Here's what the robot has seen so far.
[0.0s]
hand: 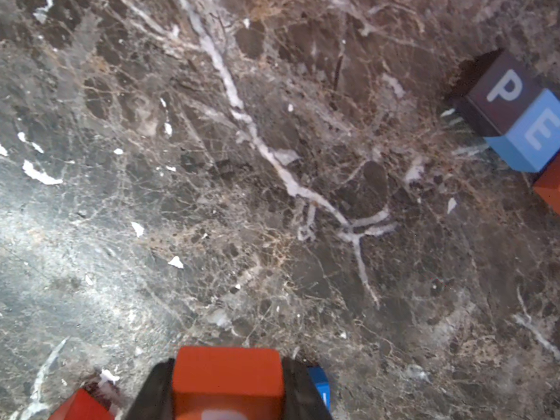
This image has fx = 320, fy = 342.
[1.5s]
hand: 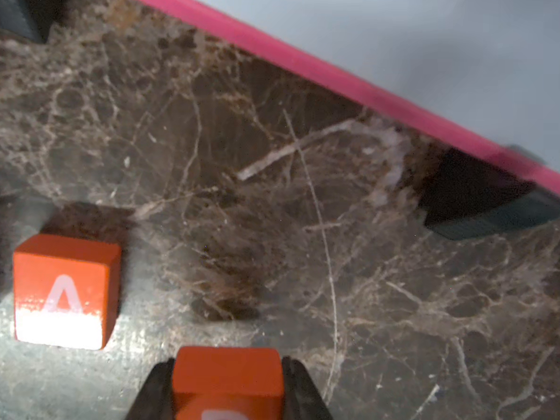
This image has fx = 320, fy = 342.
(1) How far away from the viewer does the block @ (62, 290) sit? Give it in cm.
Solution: It's roughly 9.0 cm from the lens.
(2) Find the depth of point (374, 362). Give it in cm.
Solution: Maybe 14.1 cm.
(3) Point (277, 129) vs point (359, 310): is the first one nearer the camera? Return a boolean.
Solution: True
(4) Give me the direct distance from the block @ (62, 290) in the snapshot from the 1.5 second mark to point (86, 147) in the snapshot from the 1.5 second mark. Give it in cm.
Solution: roughly 4.3 cm
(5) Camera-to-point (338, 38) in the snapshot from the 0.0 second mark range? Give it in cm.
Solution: It's about 17.5 cm away.
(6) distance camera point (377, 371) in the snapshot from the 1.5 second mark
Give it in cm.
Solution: The camera is 14.3 cm from point (377, 371) in the snapshot from the 1.5 second mark.
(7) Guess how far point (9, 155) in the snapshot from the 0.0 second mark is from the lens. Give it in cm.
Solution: It's roughly 14.3 cm from the lens.
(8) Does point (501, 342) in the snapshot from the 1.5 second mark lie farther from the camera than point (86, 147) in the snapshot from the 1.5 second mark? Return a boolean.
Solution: True
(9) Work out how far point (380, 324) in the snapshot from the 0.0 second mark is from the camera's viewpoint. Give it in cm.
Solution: I'd say 21.3 cm.
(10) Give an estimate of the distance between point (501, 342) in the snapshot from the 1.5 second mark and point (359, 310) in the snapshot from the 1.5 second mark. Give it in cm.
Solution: About 6.3 cm, straight-line.
